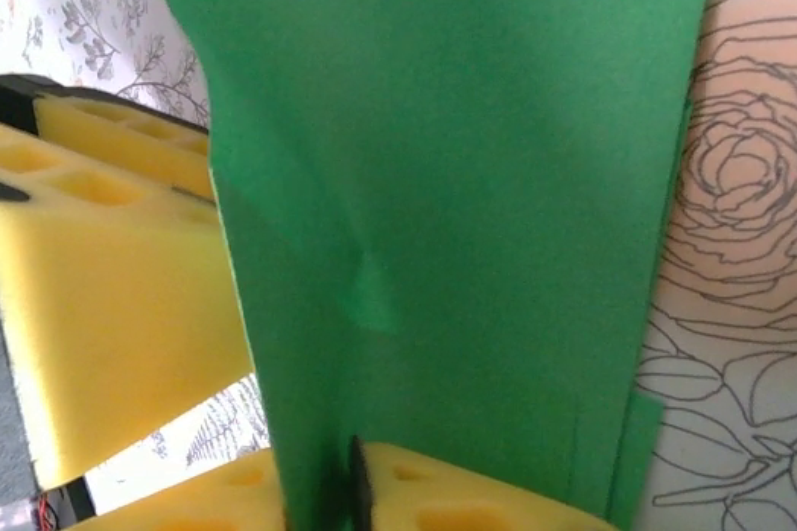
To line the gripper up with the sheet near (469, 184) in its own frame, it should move 2.0 centimeters to the right and 4.3 centimeters up.
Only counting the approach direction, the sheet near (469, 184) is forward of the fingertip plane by 1.2 centimeters.
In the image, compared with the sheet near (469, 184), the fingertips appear lower.
